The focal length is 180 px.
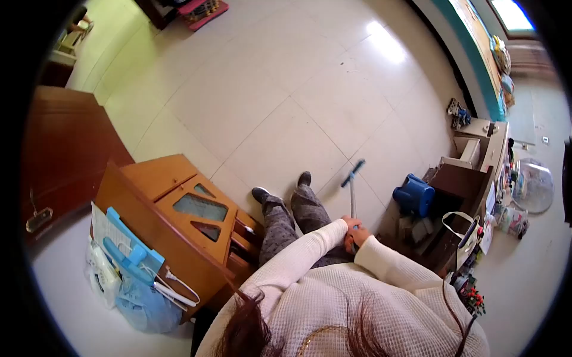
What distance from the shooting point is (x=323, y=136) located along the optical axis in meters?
1.174

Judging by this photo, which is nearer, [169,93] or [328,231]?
[328,231]

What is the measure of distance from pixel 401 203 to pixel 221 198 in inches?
53.83

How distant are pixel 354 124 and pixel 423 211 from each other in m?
0.930

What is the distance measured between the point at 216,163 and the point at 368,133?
1.065 meters

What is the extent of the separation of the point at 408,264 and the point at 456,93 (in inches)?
102.58

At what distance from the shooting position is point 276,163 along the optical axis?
1143 millimetres

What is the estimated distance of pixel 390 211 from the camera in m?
1.508

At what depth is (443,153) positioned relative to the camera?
1.566 metres

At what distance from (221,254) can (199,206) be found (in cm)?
27.9

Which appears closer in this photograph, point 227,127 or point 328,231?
point 328,231

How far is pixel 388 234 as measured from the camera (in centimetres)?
153.8

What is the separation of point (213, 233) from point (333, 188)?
85.5 cm

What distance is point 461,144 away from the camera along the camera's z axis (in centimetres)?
162.5

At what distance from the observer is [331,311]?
0.196m

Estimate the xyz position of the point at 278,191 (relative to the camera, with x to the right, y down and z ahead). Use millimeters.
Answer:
(-140, 59, 1205)

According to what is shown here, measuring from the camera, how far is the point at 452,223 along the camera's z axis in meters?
0.921

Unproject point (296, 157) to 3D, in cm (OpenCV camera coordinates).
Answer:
(-2.3, -15.8, 116.8)

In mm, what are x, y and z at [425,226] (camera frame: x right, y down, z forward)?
(1131, 400, 1325)

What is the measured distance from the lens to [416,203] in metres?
1.253
